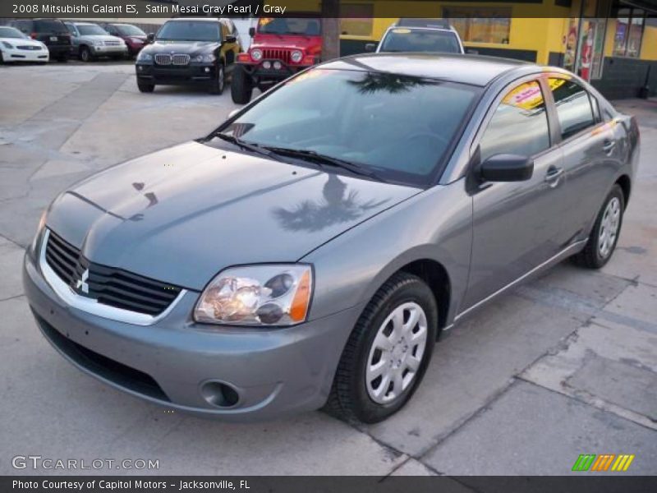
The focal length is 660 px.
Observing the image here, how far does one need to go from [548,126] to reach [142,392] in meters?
2.92

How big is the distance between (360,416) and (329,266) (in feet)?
2.50

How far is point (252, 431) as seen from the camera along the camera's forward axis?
9.88 feet

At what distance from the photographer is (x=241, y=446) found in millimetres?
2914

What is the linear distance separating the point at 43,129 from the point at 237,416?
8.65 meters

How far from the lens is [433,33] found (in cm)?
1303

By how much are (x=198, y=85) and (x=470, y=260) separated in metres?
13.3

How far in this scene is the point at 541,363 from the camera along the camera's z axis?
12.3ft

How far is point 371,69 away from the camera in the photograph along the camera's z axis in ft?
13.6

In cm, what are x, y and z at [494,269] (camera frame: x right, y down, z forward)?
(92, 13, 367)

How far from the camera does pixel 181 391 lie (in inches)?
103

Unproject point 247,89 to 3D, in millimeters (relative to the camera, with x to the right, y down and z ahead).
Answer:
(-1683, -3273, 13781)

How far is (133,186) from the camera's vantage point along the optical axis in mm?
3303

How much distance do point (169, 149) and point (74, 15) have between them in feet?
102

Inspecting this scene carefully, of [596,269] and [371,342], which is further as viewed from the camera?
[596,269]

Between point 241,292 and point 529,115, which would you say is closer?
point 241,292

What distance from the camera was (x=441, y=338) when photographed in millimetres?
3480

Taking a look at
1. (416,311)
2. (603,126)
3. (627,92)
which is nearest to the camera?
(416,311)

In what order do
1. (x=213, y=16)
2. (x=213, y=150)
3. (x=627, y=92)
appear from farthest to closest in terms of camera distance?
(x=627, y=92) → (x=213, y=16) → (x=213, y=150)

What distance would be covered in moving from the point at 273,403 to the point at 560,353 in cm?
202

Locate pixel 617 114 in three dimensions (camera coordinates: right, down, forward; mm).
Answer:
(2355, -1072, 5387)

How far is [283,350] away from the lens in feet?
8.38

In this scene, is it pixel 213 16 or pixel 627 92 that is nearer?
pixel 213 16
